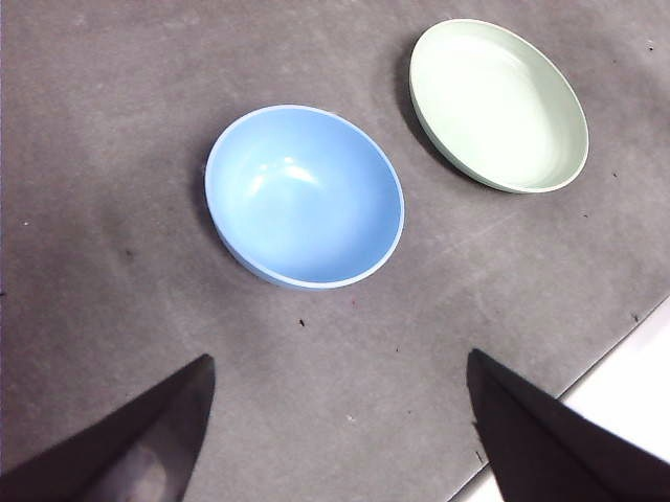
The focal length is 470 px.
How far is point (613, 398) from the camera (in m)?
0.404
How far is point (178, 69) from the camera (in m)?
0.384
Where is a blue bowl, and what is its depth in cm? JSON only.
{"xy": [304, 190], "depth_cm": 36.8}
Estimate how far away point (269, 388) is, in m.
0.312
